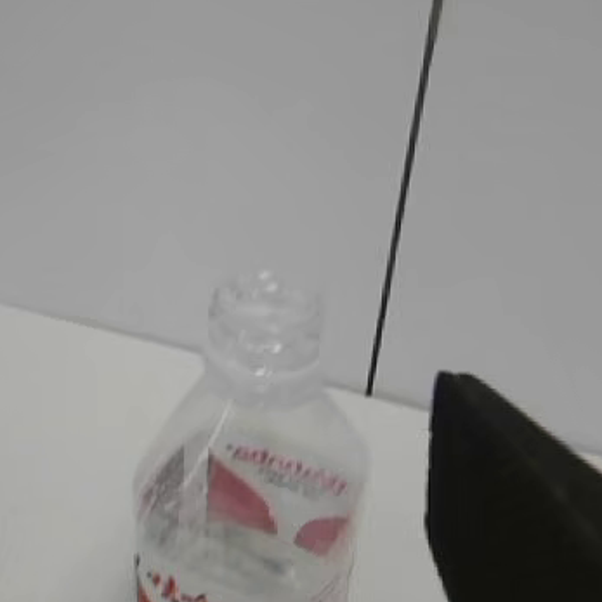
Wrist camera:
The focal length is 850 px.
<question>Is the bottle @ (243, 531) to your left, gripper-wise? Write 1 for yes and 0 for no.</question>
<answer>0</answer>
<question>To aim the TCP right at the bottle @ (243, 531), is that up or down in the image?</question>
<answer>Down.</answer>
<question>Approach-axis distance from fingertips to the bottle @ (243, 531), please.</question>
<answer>0.073 m.</answer>
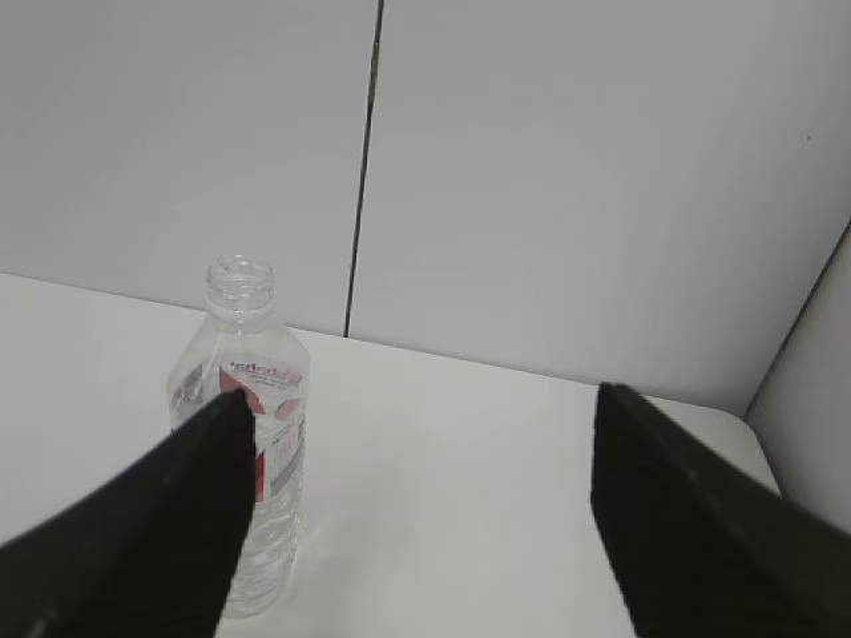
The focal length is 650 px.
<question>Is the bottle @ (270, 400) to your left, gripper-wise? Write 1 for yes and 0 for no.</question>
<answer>1</answer>
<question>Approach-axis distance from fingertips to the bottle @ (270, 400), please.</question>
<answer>0.162 m.</answer>
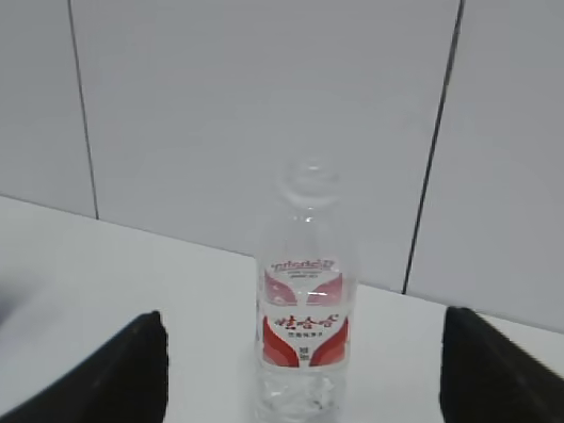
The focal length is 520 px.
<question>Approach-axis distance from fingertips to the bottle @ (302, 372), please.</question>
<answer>0.154 m.</answer>
